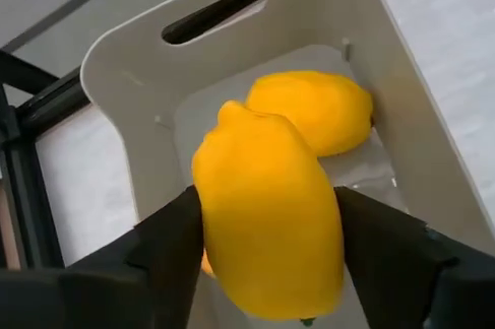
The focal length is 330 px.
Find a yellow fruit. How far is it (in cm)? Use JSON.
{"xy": [270, 212], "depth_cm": 8.8}
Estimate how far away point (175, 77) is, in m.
0.213
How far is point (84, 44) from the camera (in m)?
1.350
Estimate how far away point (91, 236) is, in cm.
24.1
